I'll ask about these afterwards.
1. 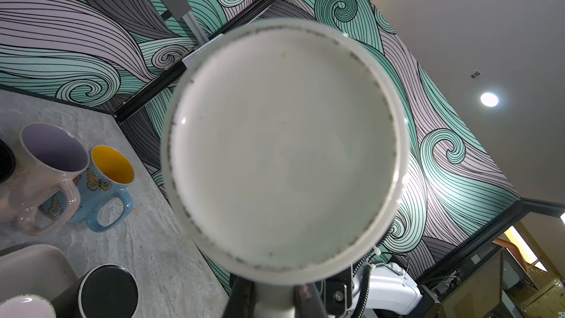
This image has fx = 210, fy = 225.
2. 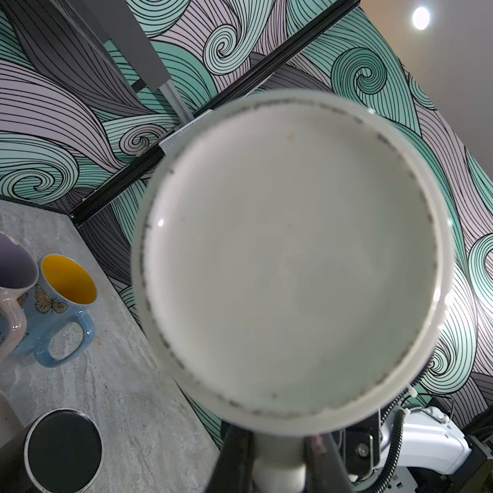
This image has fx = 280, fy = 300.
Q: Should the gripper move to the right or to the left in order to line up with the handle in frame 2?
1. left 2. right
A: 1
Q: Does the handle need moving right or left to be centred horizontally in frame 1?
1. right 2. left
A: 1
